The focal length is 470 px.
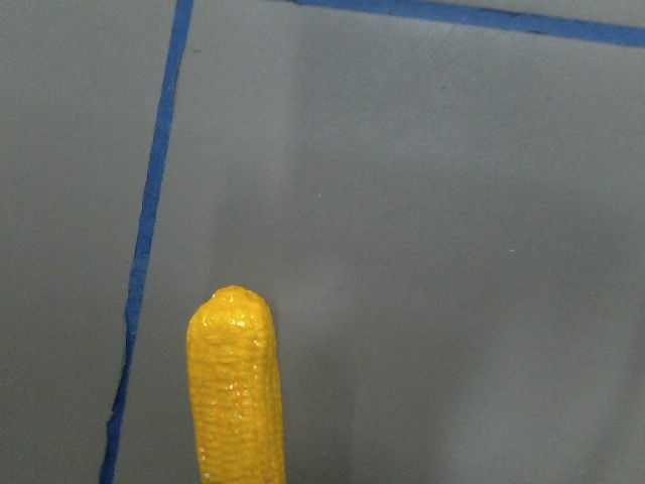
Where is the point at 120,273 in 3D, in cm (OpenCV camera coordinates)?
(-11.8, 1.9, 27.0)

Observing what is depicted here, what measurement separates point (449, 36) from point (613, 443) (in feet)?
0.759

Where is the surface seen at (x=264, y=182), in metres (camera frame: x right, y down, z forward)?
(-0.033, -0.033, 0.259)

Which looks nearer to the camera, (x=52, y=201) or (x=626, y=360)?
(x=626, y=360)

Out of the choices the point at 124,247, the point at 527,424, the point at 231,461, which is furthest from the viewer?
the point at 124,247

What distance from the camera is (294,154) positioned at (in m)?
0.257

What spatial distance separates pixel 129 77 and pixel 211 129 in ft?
0.187

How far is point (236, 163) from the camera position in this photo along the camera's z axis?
0.856 feet

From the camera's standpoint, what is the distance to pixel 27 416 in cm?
27.9

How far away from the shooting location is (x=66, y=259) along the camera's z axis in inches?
10.77

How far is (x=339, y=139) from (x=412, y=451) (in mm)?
175

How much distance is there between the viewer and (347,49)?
0.253 meters

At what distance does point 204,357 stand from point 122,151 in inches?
5.11

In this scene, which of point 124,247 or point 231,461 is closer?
point 231,461

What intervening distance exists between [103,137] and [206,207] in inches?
2.88

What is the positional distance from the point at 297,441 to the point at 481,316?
0.123 m

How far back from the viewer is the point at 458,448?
9.94 inches

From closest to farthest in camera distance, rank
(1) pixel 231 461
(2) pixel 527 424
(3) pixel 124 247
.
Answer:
(1) pixel 231 461 < (2) pixel 527 424 < (3) pixel 124 247

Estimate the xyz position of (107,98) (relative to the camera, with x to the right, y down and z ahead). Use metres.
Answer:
(-0.124, -0.082, 0.268)

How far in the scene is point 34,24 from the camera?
272 mm

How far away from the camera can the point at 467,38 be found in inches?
9.69

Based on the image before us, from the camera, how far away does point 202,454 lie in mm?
230
